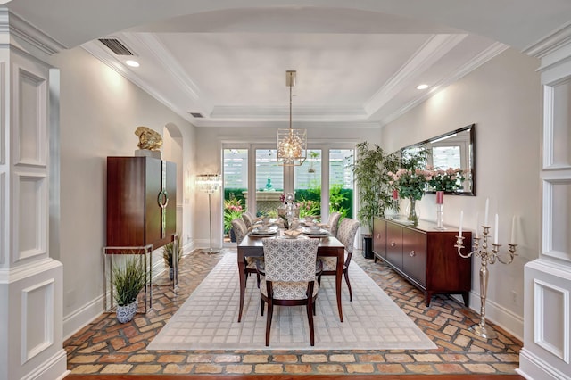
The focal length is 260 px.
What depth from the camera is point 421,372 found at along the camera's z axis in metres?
1.90

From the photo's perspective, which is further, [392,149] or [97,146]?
[392,149]

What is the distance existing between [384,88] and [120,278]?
435 cm

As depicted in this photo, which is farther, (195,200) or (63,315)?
(195,200)

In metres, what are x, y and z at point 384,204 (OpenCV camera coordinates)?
(1.87, 0.28, 4.98)

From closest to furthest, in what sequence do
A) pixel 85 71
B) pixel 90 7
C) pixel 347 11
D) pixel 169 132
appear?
pixel 90 7 < pixel 347 11 < pixel 85 71 < pixel 169 132

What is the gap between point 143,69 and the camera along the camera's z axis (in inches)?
123

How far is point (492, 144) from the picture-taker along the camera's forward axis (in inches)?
106

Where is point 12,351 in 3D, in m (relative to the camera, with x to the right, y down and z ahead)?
(-1.55, 0.92, 1.50)

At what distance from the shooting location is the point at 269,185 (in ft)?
19.5

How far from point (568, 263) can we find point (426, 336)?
1.22 meters

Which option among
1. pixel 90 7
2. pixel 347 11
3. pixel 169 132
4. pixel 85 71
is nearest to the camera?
pixel 90 7

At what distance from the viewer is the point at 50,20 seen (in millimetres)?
1574

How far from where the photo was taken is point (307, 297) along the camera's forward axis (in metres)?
2.29

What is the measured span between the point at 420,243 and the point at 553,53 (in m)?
2.04

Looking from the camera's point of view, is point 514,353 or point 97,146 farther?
point 97,146

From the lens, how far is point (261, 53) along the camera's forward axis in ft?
10.2

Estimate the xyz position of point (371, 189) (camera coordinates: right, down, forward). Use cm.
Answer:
(171, -1, 522)

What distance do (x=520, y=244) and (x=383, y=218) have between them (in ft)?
6.87

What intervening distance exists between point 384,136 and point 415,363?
453 centimetres

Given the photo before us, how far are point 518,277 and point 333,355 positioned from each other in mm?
1830

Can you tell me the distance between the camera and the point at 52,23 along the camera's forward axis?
62.8 inches

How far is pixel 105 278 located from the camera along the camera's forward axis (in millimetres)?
2850
